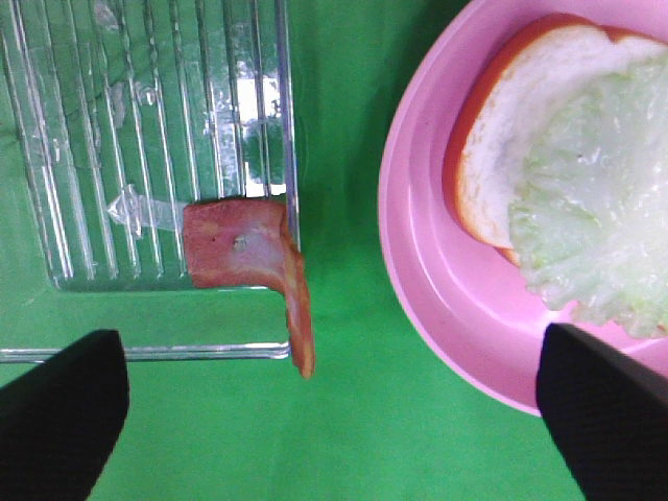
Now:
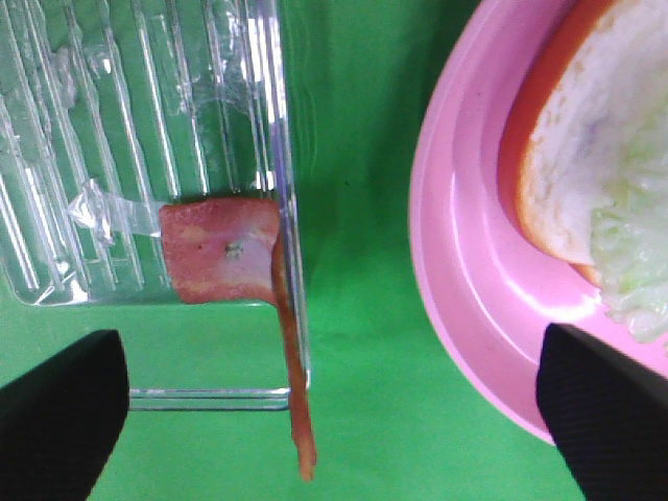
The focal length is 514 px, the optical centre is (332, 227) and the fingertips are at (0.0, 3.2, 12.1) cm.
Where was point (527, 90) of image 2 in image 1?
[461, 119]
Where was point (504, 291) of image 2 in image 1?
[450, 276]
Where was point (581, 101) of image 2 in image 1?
[496, 127]
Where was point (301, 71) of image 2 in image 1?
[298, 104]
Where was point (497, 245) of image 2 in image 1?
[444, 238]
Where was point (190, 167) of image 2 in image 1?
[209, 176]
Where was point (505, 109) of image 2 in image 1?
[447, 133]
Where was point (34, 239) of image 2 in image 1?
[75, 234]
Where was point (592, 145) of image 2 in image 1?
[505, 157]
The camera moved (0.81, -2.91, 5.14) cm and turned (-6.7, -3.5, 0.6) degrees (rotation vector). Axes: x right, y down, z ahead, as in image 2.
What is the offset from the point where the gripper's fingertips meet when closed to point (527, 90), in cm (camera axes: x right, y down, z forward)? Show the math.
Same point in image 1: (461, 119)
Lens distortion: small
With the camera's turn undone = (461, 119) rotated by (6.7, 3.5, -0.6) degrees = (498, 50)
Shift in y = 50 − 90 = -40 px
Pixels from centre = 50 − 227 = -177 px
Depth = (focal length × move down − pixels from centre × move ahead) ÷ shift = (514 × (-2.91) − (-177) × 5.14) ÷ (-40) = (-1495.74 − (-909.78)) ÷ (-40) = -585.96 ÷ (-40) = 14.6 cm
Right of the camera = (x − centre x) × depth ÷ focal length = (527 − 332) × 14.6 ÷ 514 = 5.5 cm
Down from the camera = (y − centre y) × depth ÷ focal length = (90 − 227) × 14.6 ÷ 514 = -3.9 cm
Offset = (right, down, depth) − fingertips = (5.5, -3.9, 14.6) − (0.0, 3.2, 12.1) = (5.5, -7.1, 2.5) cm
Between the fingers? no
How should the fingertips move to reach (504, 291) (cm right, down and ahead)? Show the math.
Same point in image 1: (450, 276)
Lens distortion: small
With the camera's turn undone = (450, 276) rotated by (6.7, 3.5, -0.6) degrees = (483, 215)
Shift in y = 215 − 291 = -76 px
Pixels from centre = 215 − 227 = -12 px
Depth = (focal length × move down − pixels from centre × move ahead) ÷ shift = (514 × (-2.91) − (-12) × 5.14) ÷ (-76) = (-1495.74 − (-61.68)) ÷ (-76) = -1434.06 ÷ (-76) = 18.9 cm
Right of the camera = (x − centre x) × depth ÷ focal length = (504 − 332) × 18.9 ÷ 514 = 6.3 cm
Down from the camera = (y − centre y) × depth ÷ focal length = (291 − 227) × 18.9 ÷ 514 = 2.4 cm
Offset = (right, down, depth) − fingertips = (6.3, 2.4, 18.9) − (0.0, 3.2, 12.1) = (6.3, -0.8, 6.8) cm
Between the fingers? no
